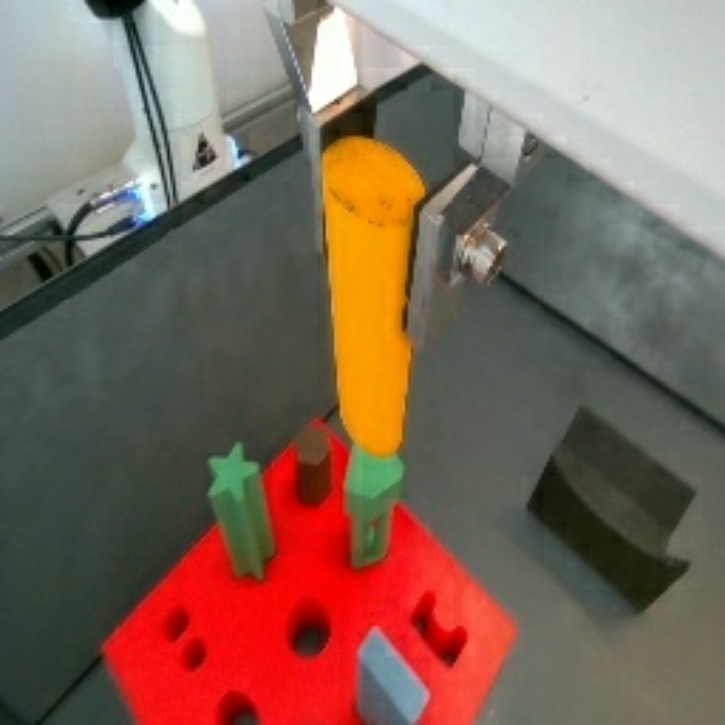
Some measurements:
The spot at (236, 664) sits 0.33 meters from the camera.
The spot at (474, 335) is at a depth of 0.58 meters.
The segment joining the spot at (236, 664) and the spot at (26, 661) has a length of 0.17 meters.
